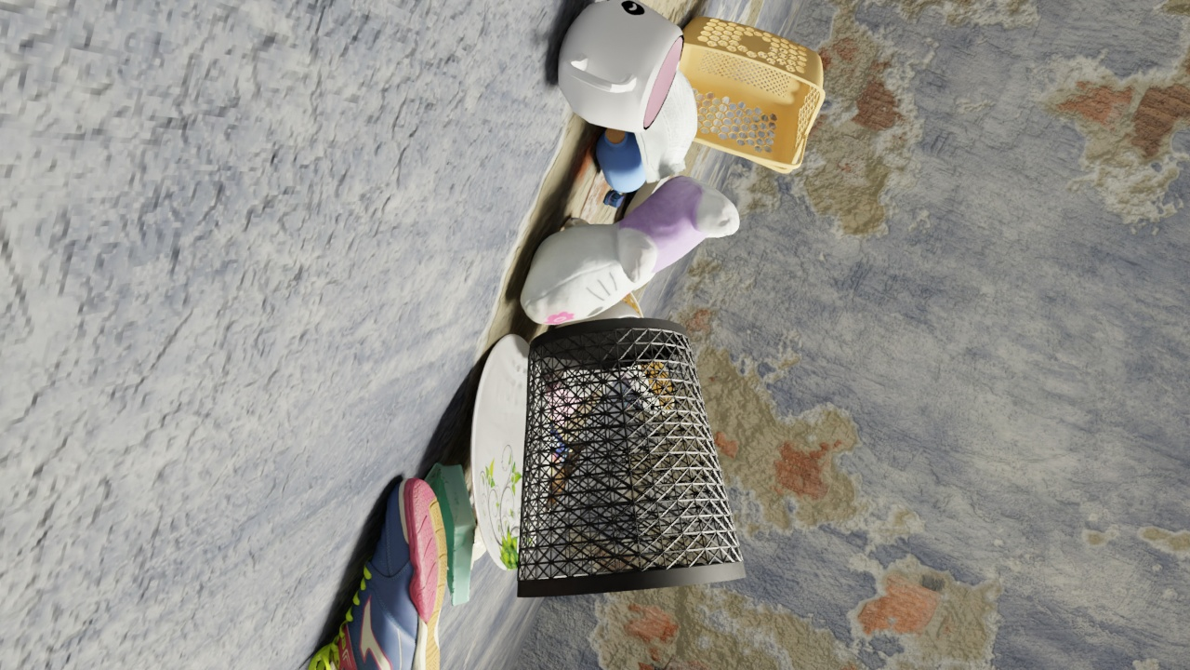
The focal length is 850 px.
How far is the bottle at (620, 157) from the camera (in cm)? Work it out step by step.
Opposite edges: (620, 131), (620, 193)
True size ~ 6.1 cm
Apparent size = 193 - 131 = 62 px
Depth = focal length * true size / apparent size = 850 * 6.1 / 62 = 83.6 cm
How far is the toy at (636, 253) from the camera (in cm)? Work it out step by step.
Opposite edges: (523, 310), (719, 191)
True size ~ 21.3 cm
Apparent size = sqrt((719 - 523)**2 + (310 - 191)**2) = 229 px
Depth = focal length * true size / apparent size = 850 * 21.3 / 229 = 79.1 cm
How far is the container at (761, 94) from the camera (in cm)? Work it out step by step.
Opposite edges: (680, 63), (818, 112)
True size ~ 17.1 cm
Apparent size = sqrt((818 - 680)**2 + (112 - 63)**2) = 146 px
Depth = focal length * true size / apparent size = 850 * 17.1 / 146 = 99.6 cm
